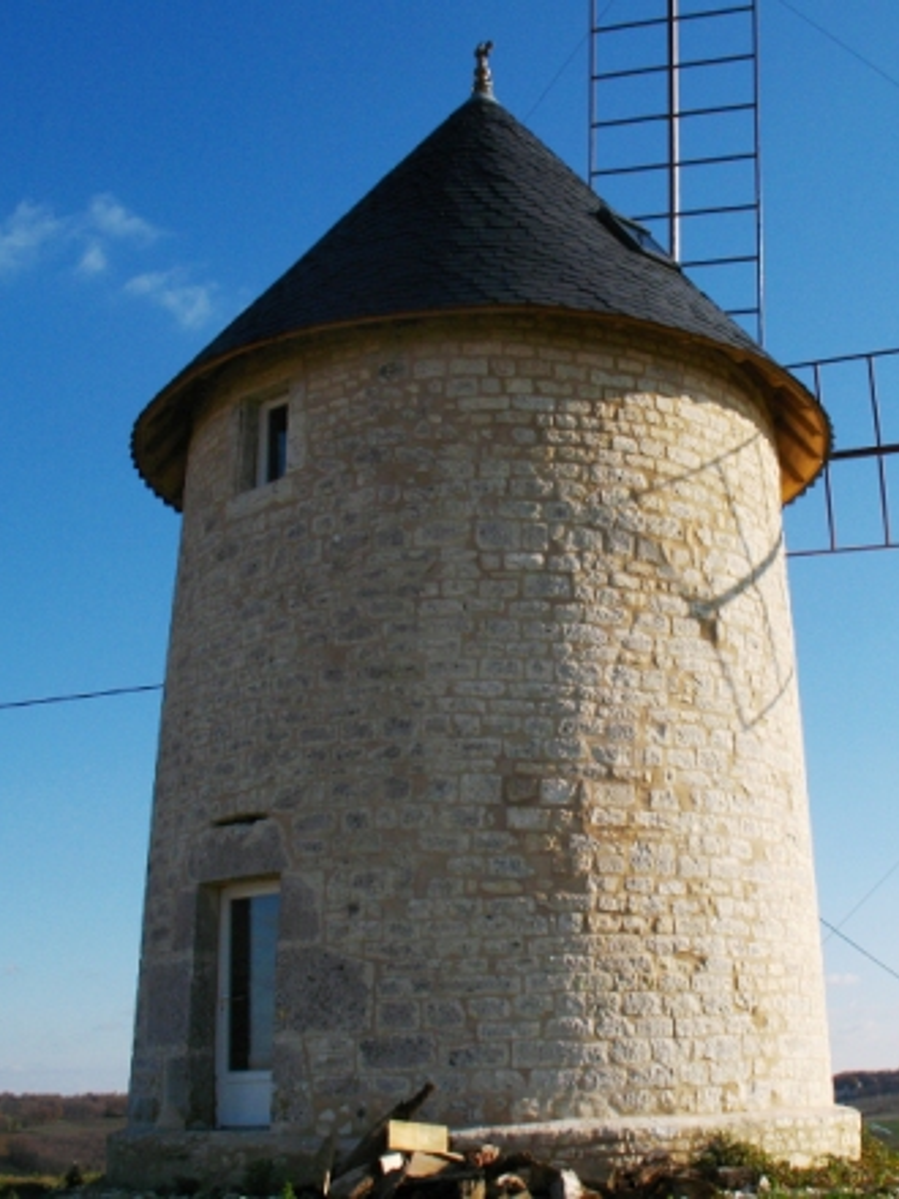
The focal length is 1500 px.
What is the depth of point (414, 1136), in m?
7.379
